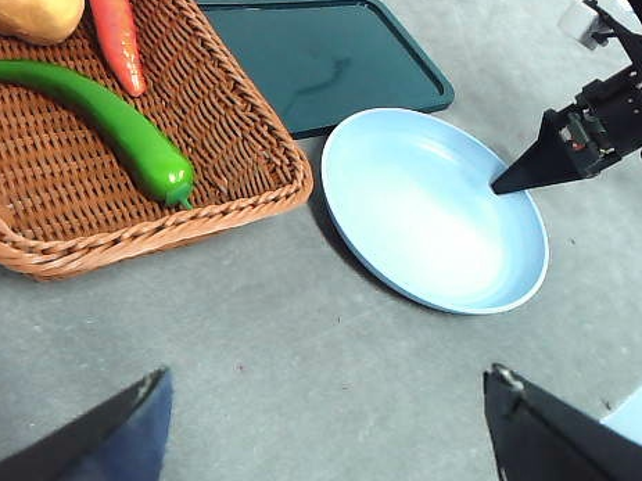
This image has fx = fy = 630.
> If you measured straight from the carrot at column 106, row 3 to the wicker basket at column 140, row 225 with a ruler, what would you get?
roughly 0.203 m
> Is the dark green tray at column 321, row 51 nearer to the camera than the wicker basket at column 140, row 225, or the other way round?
the wicker basket
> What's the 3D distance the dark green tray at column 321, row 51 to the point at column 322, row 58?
roughly 0.010 m
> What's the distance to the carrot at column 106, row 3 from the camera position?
roughly 0.438 m
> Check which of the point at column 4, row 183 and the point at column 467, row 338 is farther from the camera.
the point at column 467, row 338
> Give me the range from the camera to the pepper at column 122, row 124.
roughly 0.390 m
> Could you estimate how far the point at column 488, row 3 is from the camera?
roughly 0.798 m
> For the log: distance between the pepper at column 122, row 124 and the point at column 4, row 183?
roughly 0.075 m
